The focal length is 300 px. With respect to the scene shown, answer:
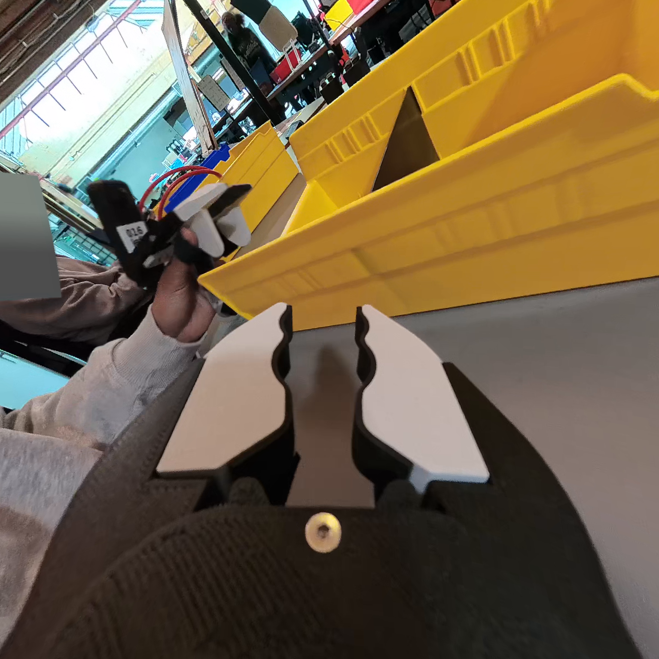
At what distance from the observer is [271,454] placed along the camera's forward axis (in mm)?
71

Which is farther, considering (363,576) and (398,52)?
(398,52)

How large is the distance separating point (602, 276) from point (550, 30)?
0.642 feet

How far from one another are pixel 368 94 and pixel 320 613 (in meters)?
0.35

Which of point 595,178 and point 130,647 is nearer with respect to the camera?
point 130,647

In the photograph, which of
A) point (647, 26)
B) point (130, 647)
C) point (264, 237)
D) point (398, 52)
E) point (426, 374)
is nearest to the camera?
point (130, 647)

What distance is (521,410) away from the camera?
0.14 meters

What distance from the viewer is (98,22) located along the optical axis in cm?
460.0

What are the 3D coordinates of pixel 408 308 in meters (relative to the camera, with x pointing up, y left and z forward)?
(0.015, -0.055, 0.209)

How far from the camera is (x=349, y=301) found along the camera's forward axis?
0.22 meters

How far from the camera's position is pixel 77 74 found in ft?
15.39

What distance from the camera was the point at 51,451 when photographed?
292 millimetres

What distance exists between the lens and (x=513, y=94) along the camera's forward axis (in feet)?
0.79

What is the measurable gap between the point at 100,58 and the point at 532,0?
7224 mm

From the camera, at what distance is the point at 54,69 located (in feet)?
15.02

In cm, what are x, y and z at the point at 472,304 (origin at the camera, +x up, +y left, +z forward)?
(1.6, -9.1, 19.2)

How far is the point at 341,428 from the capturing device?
0.20m

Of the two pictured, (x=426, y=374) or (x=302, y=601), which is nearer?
(x=302, y=601)

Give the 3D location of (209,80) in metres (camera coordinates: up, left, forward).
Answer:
(2.732, 1.311, 3.238)

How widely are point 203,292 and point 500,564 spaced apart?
0.36 meters

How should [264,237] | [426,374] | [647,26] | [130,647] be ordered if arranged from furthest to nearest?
[264,237]
[647,26]
[426,374]
[130,647]

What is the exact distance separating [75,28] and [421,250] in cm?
712.7

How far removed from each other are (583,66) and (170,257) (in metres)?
0.40
